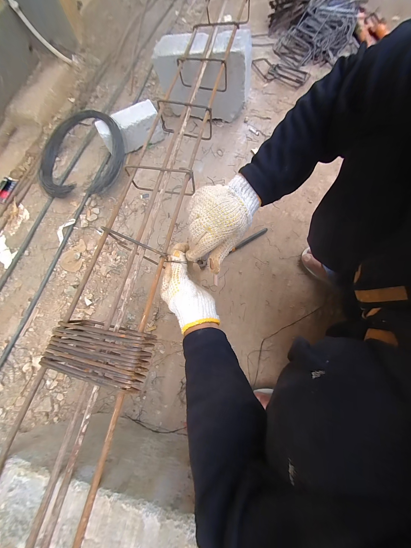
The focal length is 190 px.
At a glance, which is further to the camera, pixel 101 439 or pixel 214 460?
pixel 101 439

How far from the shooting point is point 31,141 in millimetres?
737

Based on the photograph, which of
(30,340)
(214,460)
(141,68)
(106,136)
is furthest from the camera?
(141,68)

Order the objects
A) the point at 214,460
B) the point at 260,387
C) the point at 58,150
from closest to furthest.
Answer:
the point at 214,460
the point at 260,387
the point at 58,150

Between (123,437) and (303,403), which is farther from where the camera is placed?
(123,437)

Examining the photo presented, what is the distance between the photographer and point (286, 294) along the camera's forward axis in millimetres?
507

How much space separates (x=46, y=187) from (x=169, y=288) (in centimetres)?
64.6

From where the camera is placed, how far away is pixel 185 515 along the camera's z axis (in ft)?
0.752

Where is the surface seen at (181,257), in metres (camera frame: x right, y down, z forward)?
(-0.038, -0.027, 0.315)

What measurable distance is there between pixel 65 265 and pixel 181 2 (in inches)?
57.95

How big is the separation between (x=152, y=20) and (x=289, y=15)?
650 mm

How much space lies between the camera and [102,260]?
57.0cm

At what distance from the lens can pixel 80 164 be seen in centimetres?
68.2

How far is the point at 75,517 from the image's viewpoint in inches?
8.98

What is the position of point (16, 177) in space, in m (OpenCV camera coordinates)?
(-0.665, -0.339, 0.680)

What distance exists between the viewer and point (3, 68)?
739 millimetres

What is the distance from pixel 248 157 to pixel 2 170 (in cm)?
86.8

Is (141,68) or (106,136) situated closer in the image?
(106,136)

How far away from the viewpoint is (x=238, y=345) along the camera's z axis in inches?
18.51

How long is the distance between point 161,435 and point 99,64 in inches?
57.60

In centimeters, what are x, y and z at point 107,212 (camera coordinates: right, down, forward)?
(-32.0, -20.1, 63.0)

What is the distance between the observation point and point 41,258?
1.876 feet

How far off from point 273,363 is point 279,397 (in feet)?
1.109
